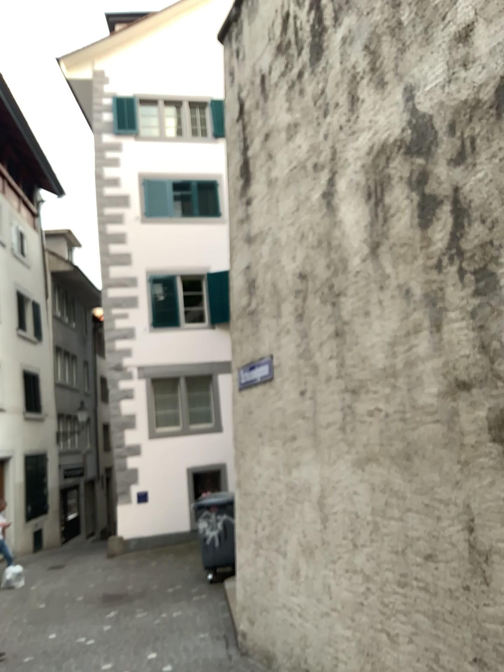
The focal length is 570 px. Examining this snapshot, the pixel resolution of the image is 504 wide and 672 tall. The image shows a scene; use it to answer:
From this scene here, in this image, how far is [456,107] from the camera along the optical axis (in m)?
2.98

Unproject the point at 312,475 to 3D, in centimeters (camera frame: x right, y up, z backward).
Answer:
(46, -109, -438)

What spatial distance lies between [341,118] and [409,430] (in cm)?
232

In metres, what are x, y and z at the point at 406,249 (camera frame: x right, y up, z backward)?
(0.91, 0.50, -3.34)

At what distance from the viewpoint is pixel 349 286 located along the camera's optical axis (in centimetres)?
395

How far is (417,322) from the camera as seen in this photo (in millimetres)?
3248

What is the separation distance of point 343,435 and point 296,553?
1.24 m

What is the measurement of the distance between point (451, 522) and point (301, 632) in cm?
208

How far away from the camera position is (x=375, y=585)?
11.6 ft

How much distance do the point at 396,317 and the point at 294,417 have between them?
162 cm

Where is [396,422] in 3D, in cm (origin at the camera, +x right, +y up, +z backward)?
(87, -54, -342)

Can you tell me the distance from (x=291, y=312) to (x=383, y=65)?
6.70 ft

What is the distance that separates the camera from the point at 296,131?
4953 mm

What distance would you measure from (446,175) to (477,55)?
59 cm

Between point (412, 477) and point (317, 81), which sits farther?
point (317, 81)

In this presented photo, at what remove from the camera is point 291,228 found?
495 cm

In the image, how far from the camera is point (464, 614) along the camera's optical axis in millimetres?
2834

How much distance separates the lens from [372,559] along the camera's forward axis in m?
3.58

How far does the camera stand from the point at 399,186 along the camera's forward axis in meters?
3.43
